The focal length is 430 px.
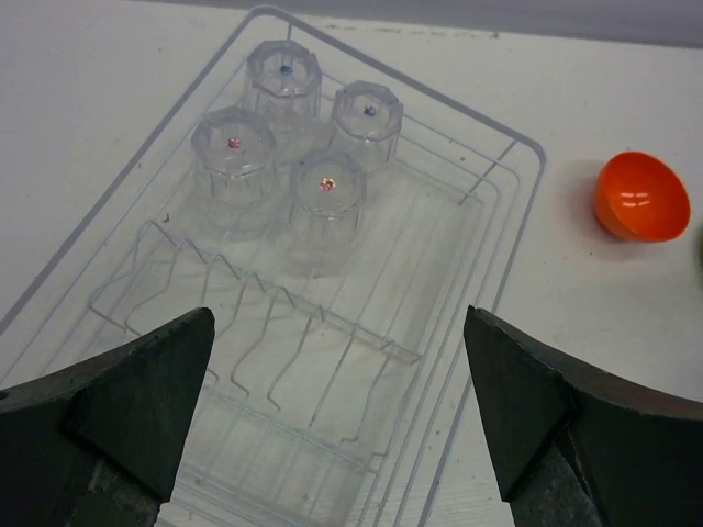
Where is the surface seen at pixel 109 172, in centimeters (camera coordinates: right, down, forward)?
(-25.3, -9.5, 43.1)

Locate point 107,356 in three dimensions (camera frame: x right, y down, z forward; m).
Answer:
(-0.059, 0.021, 0.100)

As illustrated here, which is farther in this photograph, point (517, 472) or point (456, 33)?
point (456, 33)

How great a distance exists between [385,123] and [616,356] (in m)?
0.36

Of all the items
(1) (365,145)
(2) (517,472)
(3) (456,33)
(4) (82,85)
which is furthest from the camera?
(3) (456,33)

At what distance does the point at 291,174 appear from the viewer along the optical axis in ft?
1.13

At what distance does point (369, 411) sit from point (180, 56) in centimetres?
44.4

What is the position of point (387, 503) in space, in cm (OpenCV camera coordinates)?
(2.6, 21.3, 38.3)

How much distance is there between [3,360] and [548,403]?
0.44 metres

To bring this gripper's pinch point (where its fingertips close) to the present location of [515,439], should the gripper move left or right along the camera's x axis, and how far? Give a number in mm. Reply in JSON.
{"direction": "right", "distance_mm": 46}

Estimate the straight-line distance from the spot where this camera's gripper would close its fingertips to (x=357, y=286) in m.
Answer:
0.29

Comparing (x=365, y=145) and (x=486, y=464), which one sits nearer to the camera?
(x=365, y=145)

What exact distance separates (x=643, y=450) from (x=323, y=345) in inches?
14.56

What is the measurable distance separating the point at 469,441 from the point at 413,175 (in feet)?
0.96

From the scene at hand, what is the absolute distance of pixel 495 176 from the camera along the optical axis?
518 mm

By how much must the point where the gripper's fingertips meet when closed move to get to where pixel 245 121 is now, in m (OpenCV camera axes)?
(-0.085, -0.144, 0.204)

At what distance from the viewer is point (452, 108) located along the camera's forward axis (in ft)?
1.77

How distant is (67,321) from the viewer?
0.38 meters

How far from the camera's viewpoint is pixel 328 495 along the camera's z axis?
14.81 inches

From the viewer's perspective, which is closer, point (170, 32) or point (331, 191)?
point (331, 191)

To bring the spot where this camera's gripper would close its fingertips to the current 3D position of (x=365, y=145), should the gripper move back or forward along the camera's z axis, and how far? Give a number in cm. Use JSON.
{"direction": "forward", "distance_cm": 22.7}

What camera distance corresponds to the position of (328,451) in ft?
1.27

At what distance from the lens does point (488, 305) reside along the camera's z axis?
462 mm

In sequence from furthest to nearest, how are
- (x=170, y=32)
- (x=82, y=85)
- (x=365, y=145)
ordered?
(x=170, y=32) > (x=82, y=85) > (x=365, y=145)

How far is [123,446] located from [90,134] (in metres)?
0.45

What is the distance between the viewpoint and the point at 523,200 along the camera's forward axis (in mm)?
514

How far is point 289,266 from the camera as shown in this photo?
1.427 ft
